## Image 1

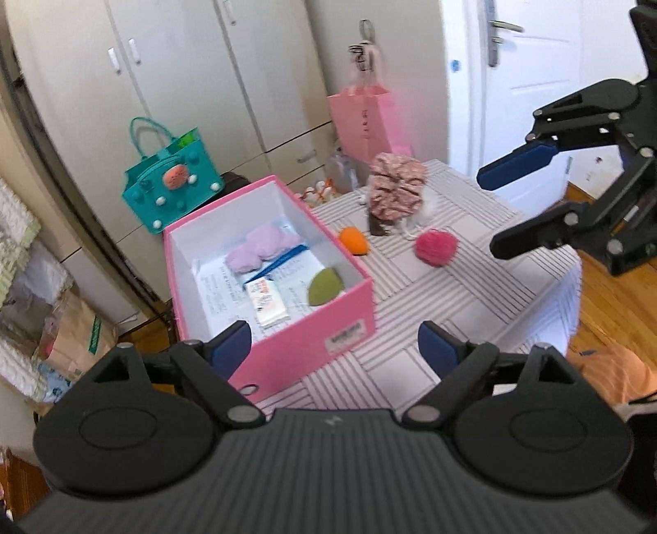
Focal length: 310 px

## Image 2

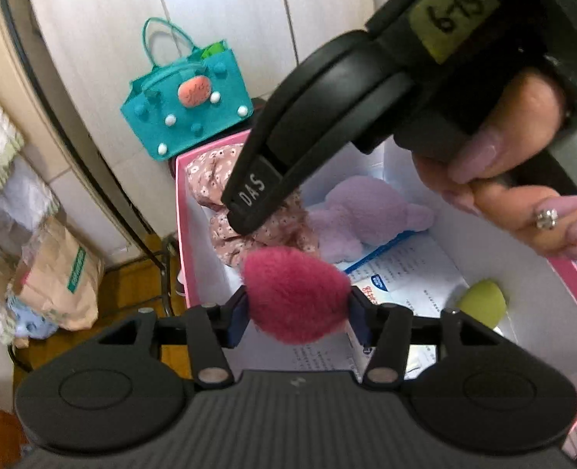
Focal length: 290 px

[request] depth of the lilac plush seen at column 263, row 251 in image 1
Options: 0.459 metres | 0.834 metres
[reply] 0.459 metres
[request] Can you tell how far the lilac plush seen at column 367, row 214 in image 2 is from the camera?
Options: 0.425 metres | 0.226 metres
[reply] 0.226 metres
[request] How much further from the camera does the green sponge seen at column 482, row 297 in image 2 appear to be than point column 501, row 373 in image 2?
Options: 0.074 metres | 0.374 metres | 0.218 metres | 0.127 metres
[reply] 0.127 metres
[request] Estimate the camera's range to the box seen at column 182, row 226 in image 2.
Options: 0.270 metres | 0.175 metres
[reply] 0.175 metres
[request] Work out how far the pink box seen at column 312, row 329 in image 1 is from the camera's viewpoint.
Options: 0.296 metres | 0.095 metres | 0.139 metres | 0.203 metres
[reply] 0.296 metres
